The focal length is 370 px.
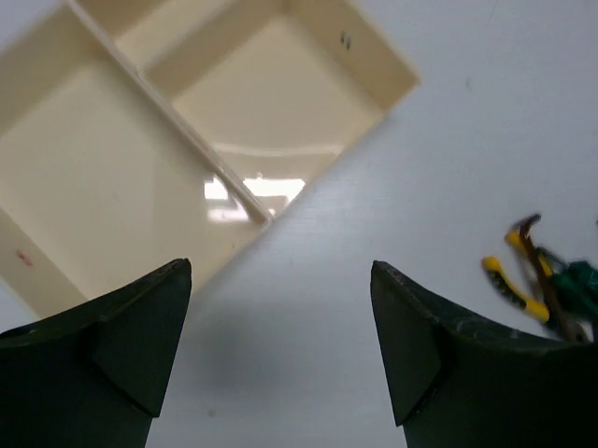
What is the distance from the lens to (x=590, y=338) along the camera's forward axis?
0.37 m

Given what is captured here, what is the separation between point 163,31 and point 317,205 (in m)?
0.22

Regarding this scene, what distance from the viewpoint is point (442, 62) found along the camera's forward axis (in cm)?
37.6

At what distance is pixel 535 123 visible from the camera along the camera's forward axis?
384mm

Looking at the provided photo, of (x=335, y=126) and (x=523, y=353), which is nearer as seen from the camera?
(x=523, y=353)

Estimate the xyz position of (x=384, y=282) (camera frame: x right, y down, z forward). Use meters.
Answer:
(0.031, 0.019, 0.125)

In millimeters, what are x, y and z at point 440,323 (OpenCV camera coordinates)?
(33, 22, 82)

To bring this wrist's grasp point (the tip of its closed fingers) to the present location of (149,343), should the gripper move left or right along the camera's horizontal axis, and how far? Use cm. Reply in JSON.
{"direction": "left", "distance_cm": 3.7}

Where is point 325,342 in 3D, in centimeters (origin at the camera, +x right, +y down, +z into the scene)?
(3.1, 10.7, 34.2)

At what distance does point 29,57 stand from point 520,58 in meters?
0.46

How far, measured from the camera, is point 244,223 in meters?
0.34

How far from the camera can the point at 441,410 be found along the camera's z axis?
77 mm

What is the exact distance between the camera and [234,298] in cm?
33.5

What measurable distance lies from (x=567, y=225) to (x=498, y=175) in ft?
0.30

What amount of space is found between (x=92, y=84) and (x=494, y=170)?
0.40 metres

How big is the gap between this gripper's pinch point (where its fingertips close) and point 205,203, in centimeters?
20.4

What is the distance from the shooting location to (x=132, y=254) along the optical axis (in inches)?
12.84

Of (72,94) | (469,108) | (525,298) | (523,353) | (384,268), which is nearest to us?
(523,353)

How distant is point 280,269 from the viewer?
342mm

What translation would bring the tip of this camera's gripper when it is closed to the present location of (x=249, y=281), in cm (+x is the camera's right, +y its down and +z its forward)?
(-3.4, 3.3, 18.8)

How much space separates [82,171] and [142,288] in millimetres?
269

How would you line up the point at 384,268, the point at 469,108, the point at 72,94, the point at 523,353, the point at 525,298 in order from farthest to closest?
1. the point at 469,108
2. the point at 525,298
3. the point at 72,94
4. the point at 384,268
5. the point at 523,353

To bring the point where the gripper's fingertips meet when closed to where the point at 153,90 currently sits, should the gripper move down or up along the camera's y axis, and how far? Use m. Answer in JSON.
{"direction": "up", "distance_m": 0.119}

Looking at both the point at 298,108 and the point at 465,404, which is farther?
the point at 298,108

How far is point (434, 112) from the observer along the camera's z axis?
0.37 meters

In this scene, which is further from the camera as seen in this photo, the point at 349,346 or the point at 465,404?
the point at 349,346

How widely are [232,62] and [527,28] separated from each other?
319mm
